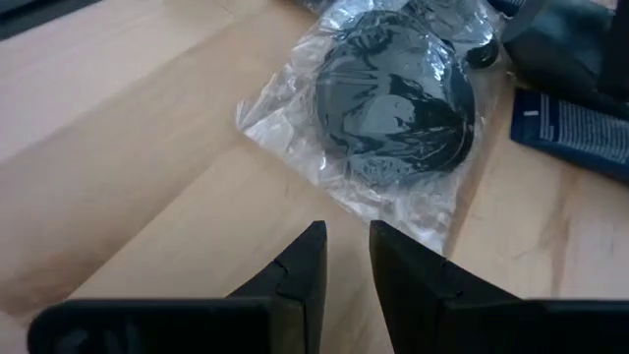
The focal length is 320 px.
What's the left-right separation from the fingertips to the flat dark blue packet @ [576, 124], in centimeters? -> Looks like 12.9 cm to the right.
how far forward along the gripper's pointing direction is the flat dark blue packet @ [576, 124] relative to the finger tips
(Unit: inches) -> It's 2.9 in.
